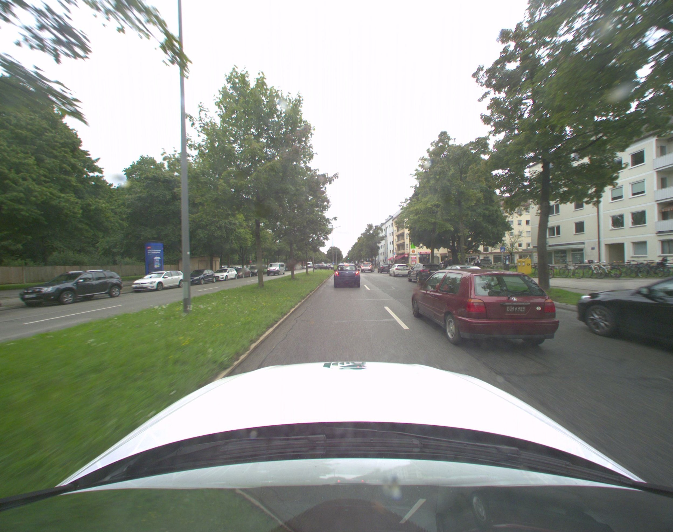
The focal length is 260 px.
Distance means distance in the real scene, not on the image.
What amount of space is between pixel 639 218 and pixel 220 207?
37.3 meters

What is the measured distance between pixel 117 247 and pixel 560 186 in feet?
125

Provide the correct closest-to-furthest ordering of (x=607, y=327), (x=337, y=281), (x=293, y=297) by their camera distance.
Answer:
(x=607, y=327), (x=293, y=297), (x=337, y=281)

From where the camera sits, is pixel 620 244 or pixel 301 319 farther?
pixel 620 244

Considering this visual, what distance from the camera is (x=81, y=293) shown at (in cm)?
1393

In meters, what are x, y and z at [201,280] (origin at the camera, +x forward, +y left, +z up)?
(25.15, 12.84, -1.32)

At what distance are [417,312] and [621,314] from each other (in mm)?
3911

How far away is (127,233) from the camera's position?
94.3 ft

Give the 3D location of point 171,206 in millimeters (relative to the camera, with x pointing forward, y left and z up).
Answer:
(26343, 16532, 5857)

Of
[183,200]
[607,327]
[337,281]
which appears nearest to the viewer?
[607,327]

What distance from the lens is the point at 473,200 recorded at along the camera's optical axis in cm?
1818

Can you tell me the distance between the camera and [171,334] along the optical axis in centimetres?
483

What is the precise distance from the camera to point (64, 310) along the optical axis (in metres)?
10.6

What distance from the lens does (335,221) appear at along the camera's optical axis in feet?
65.2

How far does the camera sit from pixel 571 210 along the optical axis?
32380 mm

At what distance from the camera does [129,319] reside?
6684 millimetres

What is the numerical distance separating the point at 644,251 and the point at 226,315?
37.6 meters

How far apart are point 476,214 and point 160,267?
33.5 m

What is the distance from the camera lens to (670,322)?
163 inches

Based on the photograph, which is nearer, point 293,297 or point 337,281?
point 293,297

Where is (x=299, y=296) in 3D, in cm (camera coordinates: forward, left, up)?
(1056, 148, -123)

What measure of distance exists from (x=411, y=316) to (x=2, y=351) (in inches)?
313

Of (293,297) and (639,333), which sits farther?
(293,297)
